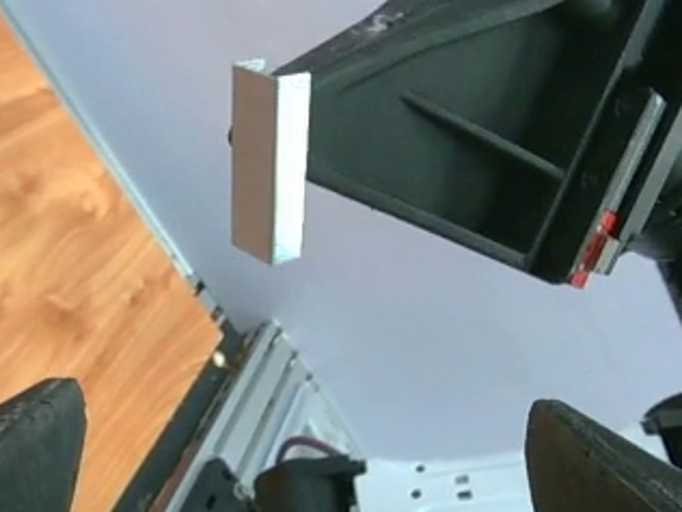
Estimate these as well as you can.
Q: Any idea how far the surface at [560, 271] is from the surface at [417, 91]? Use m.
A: About 0.056 m, straight-line.
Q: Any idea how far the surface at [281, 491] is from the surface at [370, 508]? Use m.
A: About 0.057 m, straight-line.
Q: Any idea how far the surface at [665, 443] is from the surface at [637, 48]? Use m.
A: About 0.381 m, straight-line.
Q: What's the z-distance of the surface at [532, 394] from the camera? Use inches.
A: 33.5 in from the camera.
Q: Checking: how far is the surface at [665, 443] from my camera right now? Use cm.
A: 52.0 cm from the camera.
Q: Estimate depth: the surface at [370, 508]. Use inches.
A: About 20.4 in from the camera.
